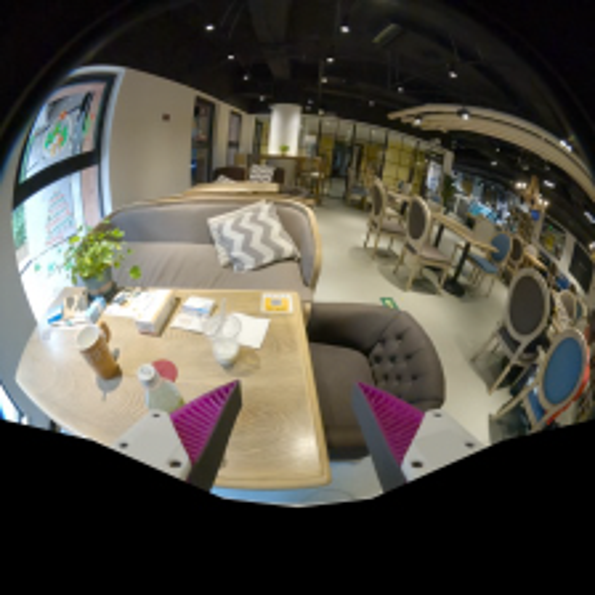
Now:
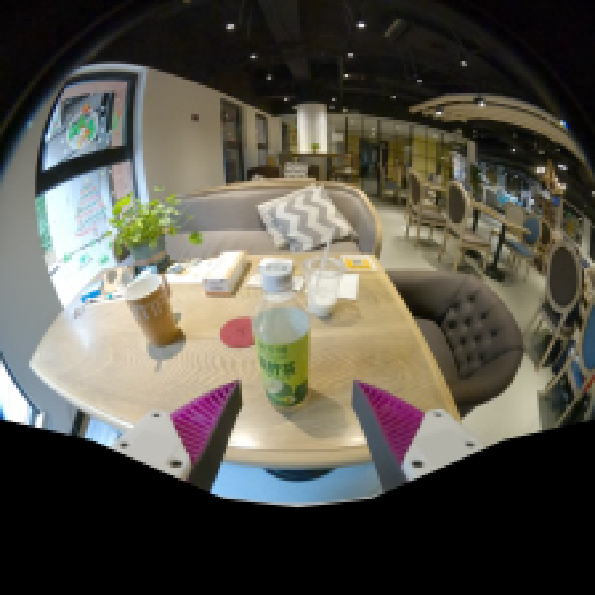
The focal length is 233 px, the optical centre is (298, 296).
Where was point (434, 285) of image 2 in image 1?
[361, 319]
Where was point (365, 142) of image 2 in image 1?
[340, 143]
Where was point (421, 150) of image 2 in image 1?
[394, 157]
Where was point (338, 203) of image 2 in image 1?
[285, 220]
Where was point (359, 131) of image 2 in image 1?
[334, 134]
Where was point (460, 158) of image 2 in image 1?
[435, 166]
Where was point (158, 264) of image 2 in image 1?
[105, 294]
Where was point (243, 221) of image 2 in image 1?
[193, 234]
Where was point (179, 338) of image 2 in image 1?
[117, 374]
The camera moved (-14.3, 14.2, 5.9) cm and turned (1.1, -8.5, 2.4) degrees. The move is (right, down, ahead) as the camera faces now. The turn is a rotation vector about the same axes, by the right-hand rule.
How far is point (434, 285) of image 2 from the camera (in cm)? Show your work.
Same point in image 1: (361, 319)
Lens distortion: too large to triangulate
Depth by eye ≈ 80.9 cm
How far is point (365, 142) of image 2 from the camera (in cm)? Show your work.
Same point in image 1: (340, 143)
Lens distortion: too large to triangulate
Depth by eye ≈ 499.5 cm
